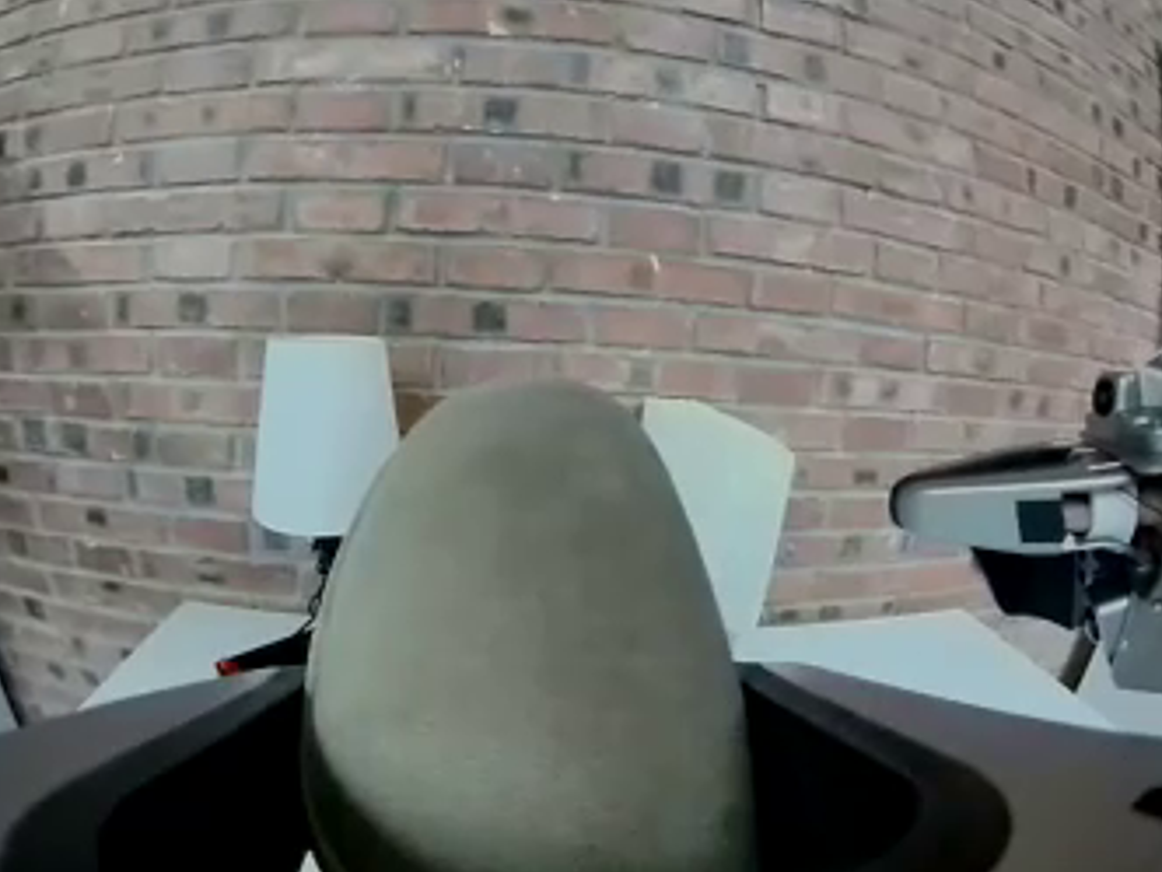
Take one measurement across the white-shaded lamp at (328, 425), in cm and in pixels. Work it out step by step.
Real size ≈ 18.2 cm
Edge pixels: (318, 535), (337, 337)
Apparent size = √((337 − 318)² + (535 − 337)²) = 199 px
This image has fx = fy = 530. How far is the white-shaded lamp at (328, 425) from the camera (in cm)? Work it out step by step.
Depth = focal length × real size / apparent size = 530 × 18.2 / 199 = 48.5 cm
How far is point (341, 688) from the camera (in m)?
0.08
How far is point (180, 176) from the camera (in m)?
0.54
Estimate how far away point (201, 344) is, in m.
0.58
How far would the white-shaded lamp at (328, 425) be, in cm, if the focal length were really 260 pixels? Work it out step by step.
Depth = focal length × real size / apparent size = 260 × 18.2 / 199 = 23.8 cm
